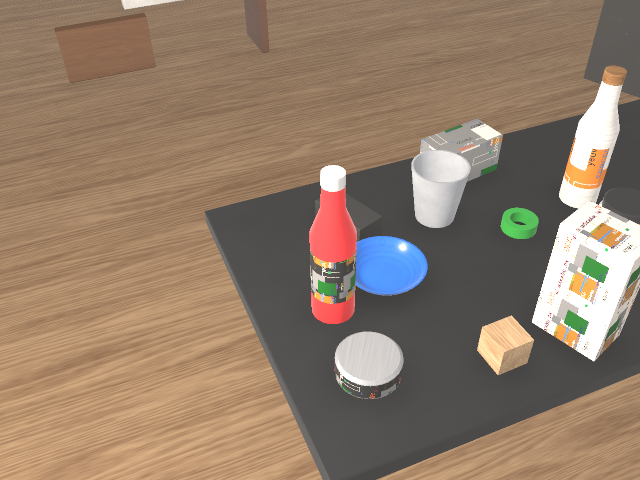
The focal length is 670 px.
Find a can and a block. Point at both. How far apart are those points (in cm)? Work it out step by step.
Can: pixel (368, 365), depth ~ 81.1 cm
Block: pixel (505, 345), depth ~ 81.9 cm
Gap across the image ~ 17.0 cm
Depth gap = 81.9 - 81.1 = 0.8 cm
Total distance = sqrt(gap across the image**2 + depth gap**2) = sqrt(17.0**2 + 0.8**2) = 17.0 cm
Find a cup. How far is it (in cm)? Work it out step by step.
Position in the image: (434, 195)
Opposite edges: (421, 223), (445, 151)
Size in the image = sqrt((445 - 421)**2 + (223 - 151)**2) = 76 px
Real size ~ 12.0 cm
Depth = focal length * real size / size in the image = 670 * 12.0 / 76 = 105.8 cm
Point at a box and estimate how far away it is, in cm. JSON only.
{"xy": [590, 279], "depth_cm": 79.7}
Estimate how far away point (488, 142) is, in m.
1.120
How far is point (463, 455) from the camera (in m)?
1.456
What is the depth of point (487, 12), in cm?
327.1
